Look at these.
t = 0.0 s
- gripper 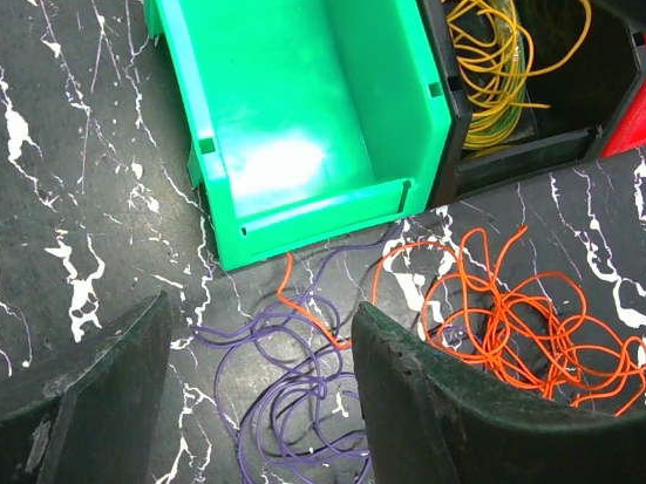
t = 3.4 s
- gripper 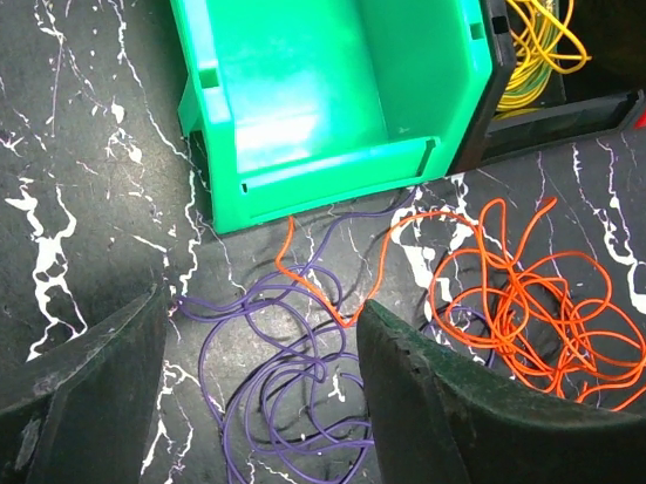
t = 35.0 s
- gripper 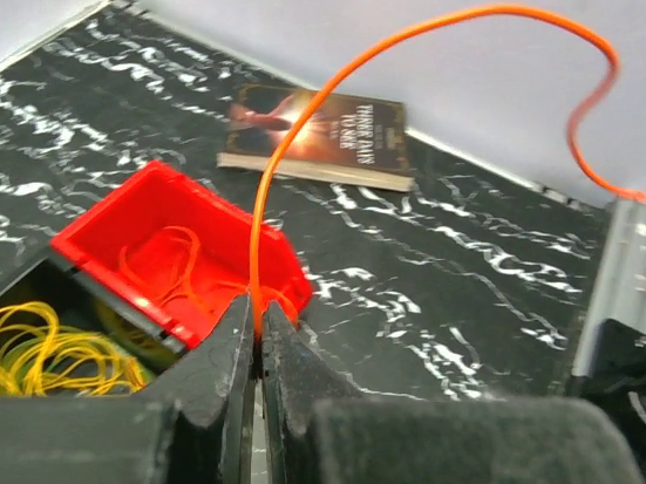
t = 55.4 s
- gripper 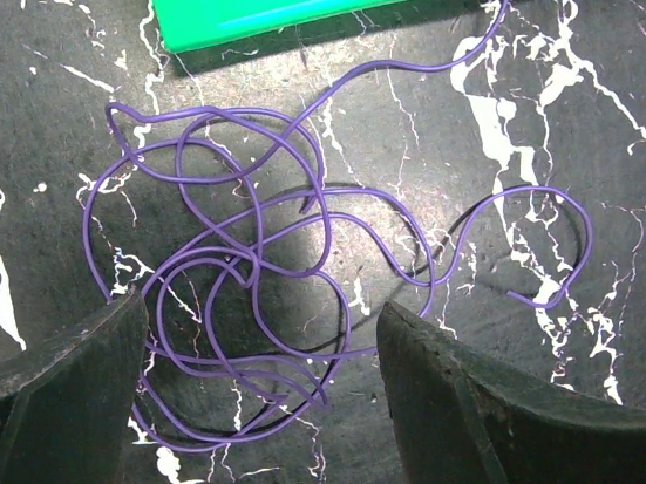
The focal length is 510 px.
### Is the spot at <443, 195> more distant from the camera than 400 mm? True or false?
false

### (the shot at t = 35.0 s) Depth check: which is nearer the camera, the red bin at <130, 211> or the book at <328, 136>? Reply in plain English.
The red bin, it seems.

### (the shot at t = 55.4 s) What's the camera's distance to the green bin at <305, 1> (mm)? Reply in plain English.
It's roughly 145 mm from the lens.

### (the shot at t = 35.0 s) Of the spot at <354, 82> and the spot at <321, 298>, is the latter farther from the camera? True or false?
false

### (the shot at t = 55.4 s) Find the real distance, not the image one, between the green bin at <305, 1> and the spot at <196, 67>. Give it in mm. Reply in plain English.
approx 49 mm

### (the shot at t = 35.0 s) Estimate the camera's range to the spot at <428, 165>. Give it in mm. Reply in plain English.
I'd estimate 602 mm.

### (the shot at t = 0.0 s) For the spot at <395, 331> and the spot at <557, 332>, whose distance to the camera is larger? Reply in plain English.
Farther: the spot at <557, 332>

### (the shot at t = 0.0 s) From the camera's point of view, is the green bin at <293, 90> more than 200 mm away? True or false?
true

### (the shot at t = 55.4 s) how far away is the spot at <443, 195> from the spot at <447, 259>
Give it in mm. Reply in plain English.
Around 26 mm.

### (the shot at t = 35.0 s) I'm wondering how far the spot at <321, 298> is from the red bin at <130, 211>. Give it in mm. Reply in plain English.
Just about 190 mm.

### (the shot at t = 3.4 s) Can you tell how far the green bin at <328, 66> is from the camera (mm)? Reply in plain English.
273 mm or so.

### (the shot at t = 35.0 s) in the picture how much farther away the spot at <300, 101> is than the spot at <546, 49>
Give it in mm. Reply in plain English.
I'd say 85 mm.

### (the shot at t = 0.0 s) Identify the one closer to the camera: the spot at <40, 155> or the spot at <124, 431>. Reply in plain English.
The spot at <124, 431> is nearer.

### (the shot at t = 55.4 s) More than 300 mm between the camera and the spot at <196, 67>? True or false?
false

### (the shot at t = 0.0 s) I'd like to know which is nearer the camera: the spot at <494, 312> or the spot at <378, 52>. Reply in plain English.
Closer: the spot at <378, 52>

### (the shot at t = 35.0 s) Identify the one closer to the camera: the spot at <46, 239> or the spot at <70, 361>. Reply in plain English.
the spot at <70, 361>

